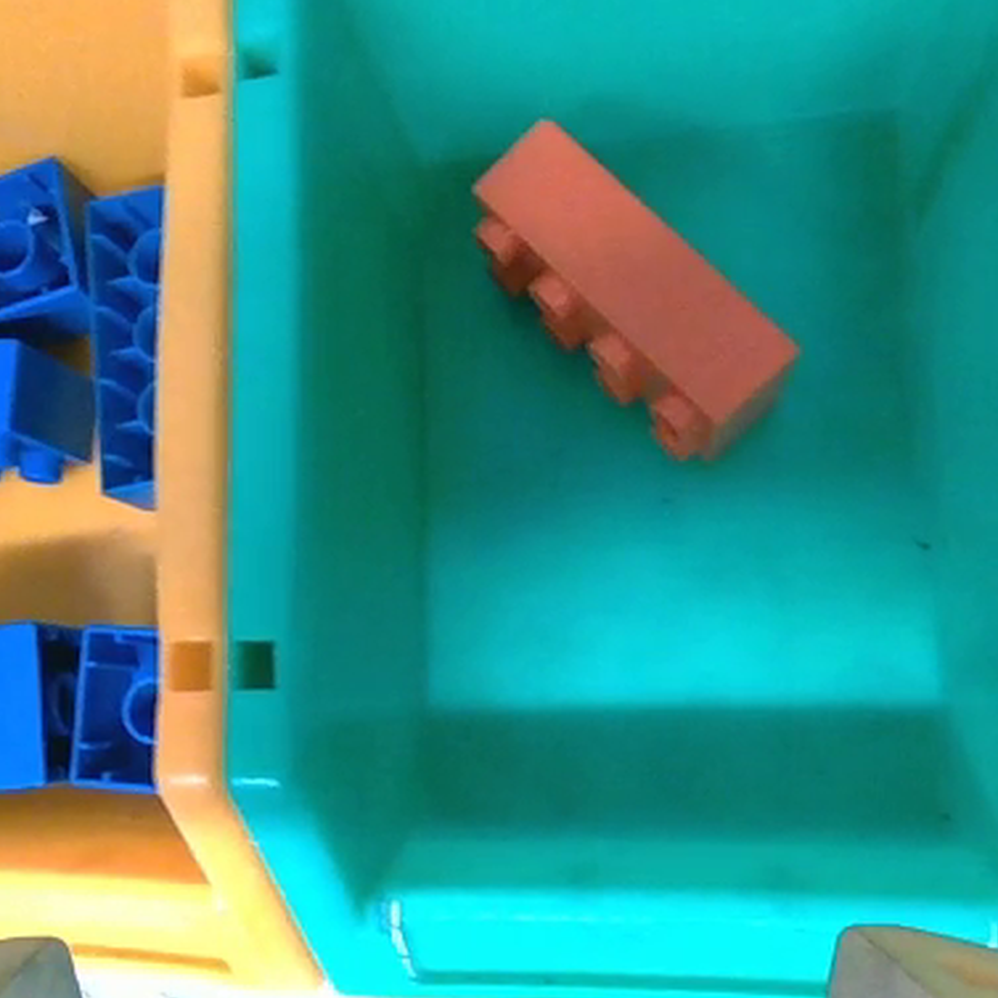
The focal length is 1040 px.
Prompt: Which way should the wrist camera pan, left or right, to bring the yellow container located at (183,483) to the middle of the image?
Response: left

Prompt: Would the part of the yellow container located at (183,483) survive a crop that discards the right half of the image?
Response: yes

